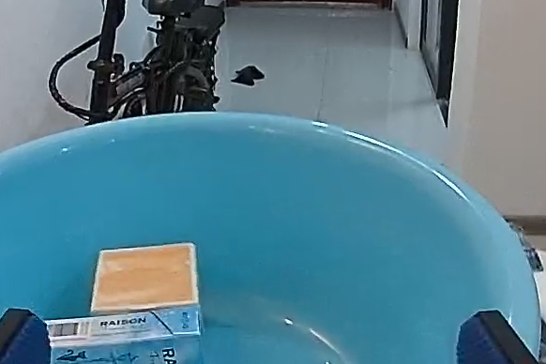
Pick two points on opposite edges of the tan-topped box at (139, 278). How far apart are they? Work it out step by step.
Real size ≈ 5.9 cm
Edges: (93, 283), (197, 273)
Size in the image = sqrt((197 - 93)^2 + (283 - 273)^2) = 104 px
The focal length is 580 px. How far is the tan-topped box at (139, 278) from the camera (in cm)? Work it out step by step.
Distance = focal length * real size / size in the image = 580 * 5.9 / 104 = 32.9 cm
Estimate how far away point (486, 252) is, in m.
0.229
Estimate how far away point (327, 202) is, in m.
0.334
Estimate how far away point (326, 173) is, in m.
0.335
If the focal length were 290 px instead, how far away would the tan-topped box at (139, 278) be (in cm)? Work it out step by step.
Distance = focal length * real size / size in the image = 290 * 5.9 / 104 = 16.5 cm
